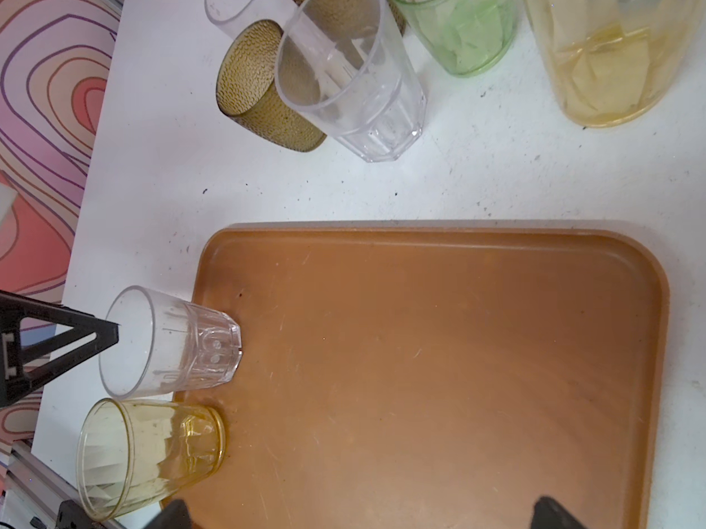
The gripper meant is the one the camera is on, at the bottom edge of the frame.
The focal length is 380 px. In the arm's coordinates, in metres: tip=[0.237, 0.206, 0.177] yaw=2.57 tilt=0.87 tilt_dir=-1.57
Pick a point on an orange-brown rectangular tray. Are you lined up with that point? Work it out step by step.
Orange-brown rectangular tray: pixel (442, 387)
Where the gripper would land, going straight down: (494, 447)
Offset right in the picture ≈ -0.030 m
Offset up in the picture ≈ 0.034 m
Picture right, in the arm's axes = (cos(yaw), sin(yaw)) = (cos(2.57), sin(2.57)) = (-0.841, 0.541)
Picture up, in the arm's axes = (-sin(yaw), cos(yaw)) = (-0.541, -0.841)
Move = offset right × picture right + offset up × picture up = -0.030 × (-0.841, 0.541) + 0.034 × (-0.541, -0.841) = (0.007, -0.045) m
Goal = tip + move = (0.237, 0.206) + (0.007, -0.045) = (0.244, 0.161) m
Length of the move = √(0.007² + (-0.045)²) = 0.046 m
Lined up (within 0.02 m)? 0.046 ≥ 0.02, so no
